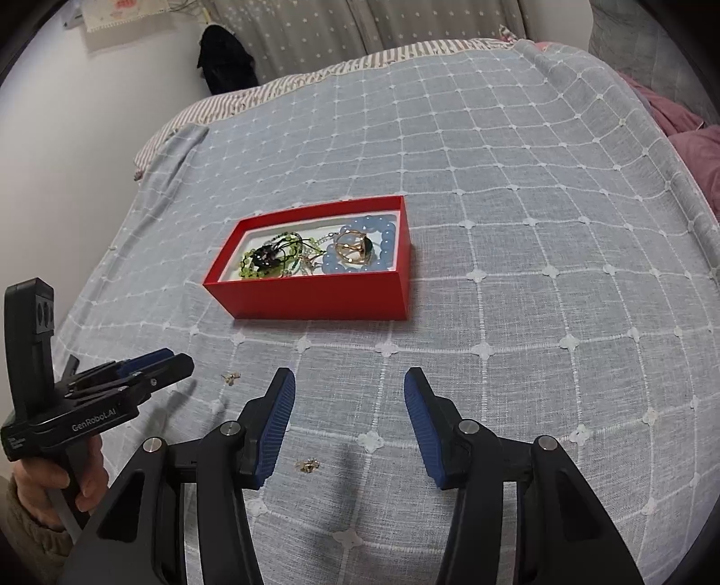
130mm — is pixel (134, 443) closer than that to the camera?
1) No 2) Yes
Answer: 1
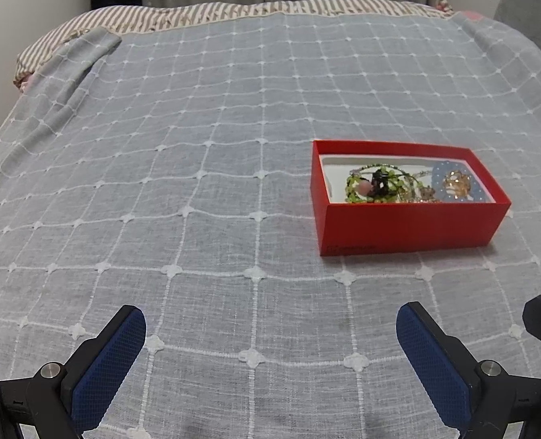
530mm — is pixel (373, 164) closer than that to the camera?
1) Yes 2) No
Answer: 1
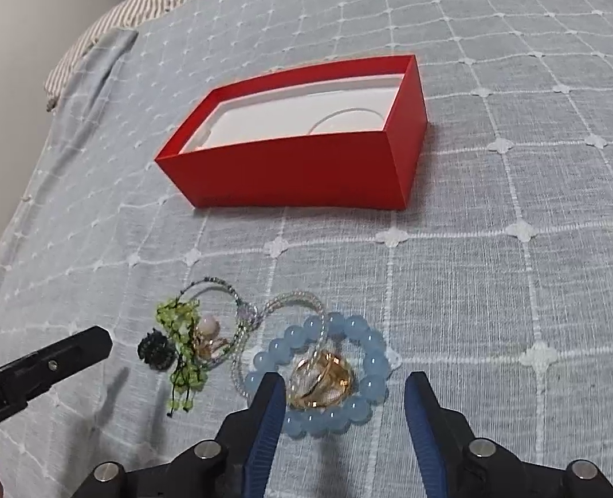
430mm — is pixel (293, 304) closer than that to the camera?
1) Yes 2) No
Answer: 1
